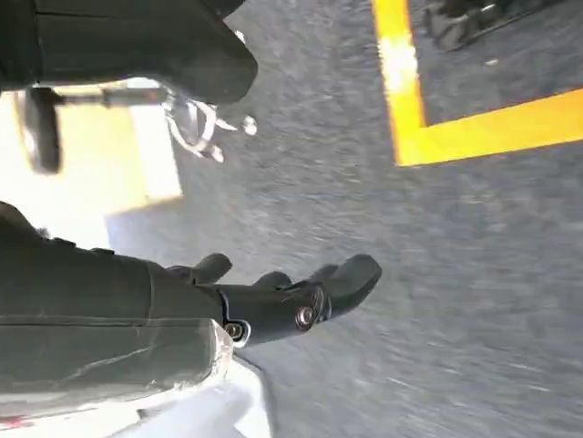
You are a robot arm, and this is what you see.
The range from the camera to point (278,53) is 94.2 centimetres.
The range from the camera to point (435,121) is 66.6 centimetres.
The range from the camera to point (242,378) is 134.9 centimetres.
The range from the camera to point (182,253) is 169.9 centimetres.
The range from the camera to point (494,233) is 62.8 centimetres.
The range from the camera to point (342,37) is 78.3 centimetres.
